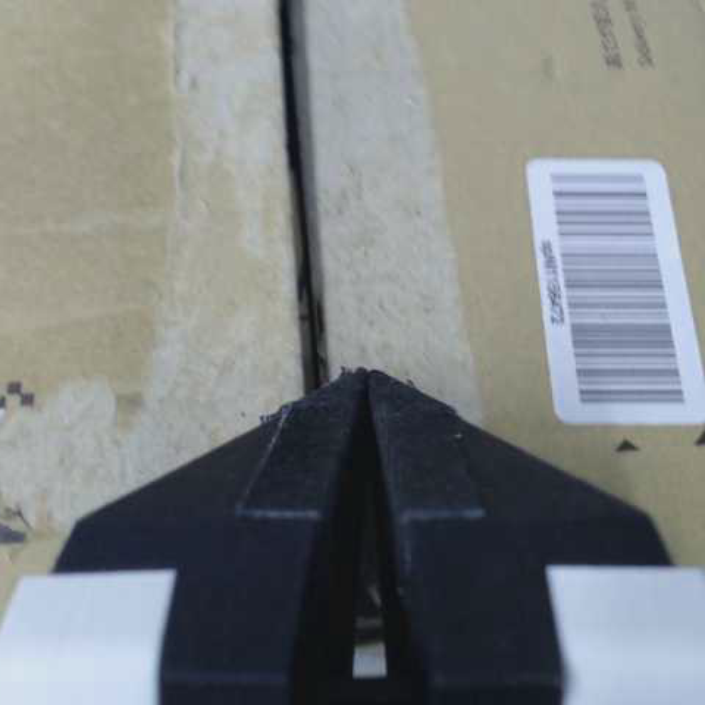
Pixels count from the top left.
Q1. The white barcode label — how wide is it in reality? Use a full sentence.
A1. The width across the white barcode label works out to 3 centimeters.

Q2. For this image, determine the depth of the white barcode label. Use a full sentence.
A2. The white barcode label has a depth from the camera of 17 centimeters.

